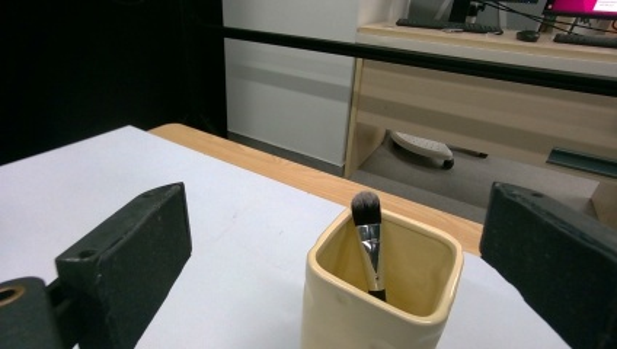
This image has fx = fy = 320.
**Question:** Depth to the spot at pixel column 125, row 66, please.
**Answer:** Around 4.4ft.

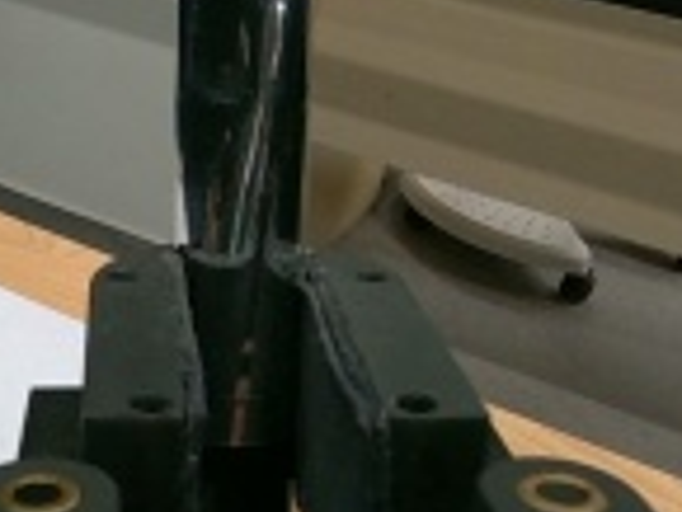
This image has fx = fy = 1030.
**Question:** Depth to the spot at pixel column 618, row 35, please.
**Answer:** Around 4.4ft.

